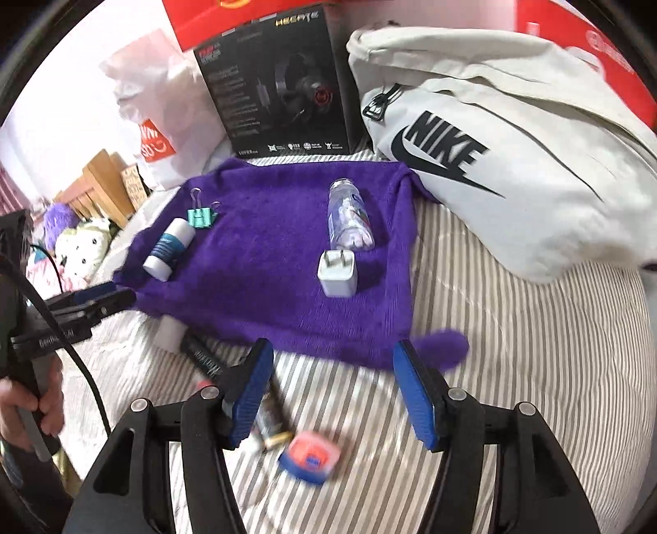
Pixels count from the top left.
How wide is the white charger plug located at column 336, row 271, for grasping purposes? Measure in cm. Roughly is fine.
3 cm
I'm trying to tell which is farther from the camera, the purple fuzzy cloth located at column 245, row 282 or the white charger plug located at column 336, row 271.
the purple fuzzy cloth
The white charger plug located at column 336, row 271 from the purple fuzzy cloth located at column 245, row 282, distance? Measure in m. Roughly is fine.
0.10 m
